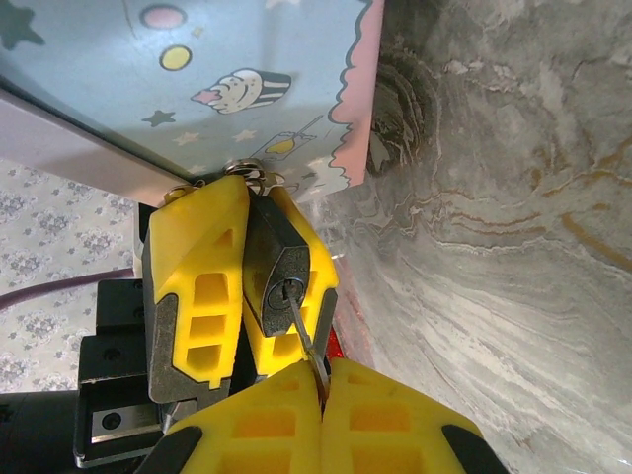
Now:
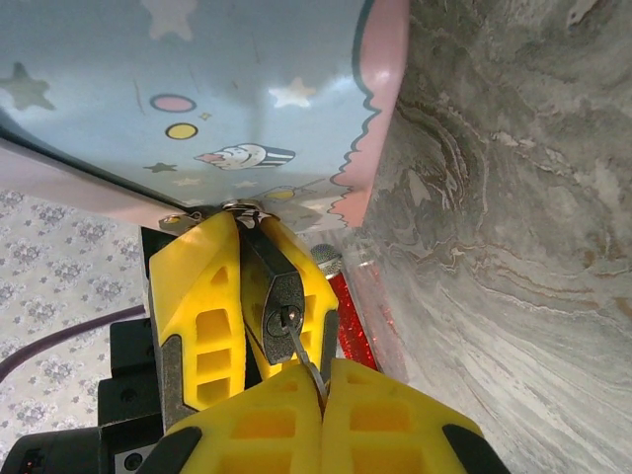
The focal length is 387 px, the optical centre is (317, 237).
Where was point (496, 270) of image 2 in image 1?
[450, 219]
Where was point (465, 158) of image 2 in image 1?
[420, 102]
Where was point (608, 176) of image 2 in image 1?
[552, 78]
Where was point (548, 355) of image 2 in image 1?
[500, 301]
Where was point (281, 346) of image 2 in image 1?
moved
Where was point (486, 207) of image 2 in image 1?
[440, 151]
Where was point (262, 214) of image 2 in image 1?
moved
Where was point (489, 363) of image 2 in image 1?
[446, 327]
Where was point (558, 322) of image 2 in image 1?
[509, 260]
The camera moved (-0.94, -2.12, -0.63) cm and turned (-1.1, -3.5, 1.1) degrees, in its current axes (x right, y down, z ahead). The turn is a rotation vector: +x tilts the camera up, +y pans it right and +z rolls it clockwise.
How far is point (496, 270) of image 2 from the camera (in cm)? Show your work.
In image 1: (450, 219)
Lens distortion: small
With the camera's turn undone = (450, 219) rotated by (1.1, 3.5, -1.1) degrees = (477, 208)
Parallax in y = 208 - 270 = -62 px
Pixels from centre = 208 - 237 = -29 px
Depth = (focal length * move down - pixels from centre * move ahead) / parallax = (387 * (-2.12) - (-29) * (-0.63)) / (-62) = (-820.44 - 18.27) / (-62) = -838.71 / (-62) = 13.5 cm
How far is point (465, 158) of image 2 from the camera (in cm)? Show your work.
In image 1: (420, 102)
Lens distortion: small
With the camera's turn undone = (420, 102) rotated by (1.1, 3.5, -1.1) degrees = (444, 89)
Parallax in y = 89 - 158 = -69 px
Pixels from centre = 89 - 237 = -148 px
Depth = (focal length * move down - pixels from centre * move ahead) / parallax = (387 * (-2.12) - (-148) * (-0.63)) / (-69) = (-820.44 - 93.24) / (-69) = -913.68 / (-69) = 13.2 cm
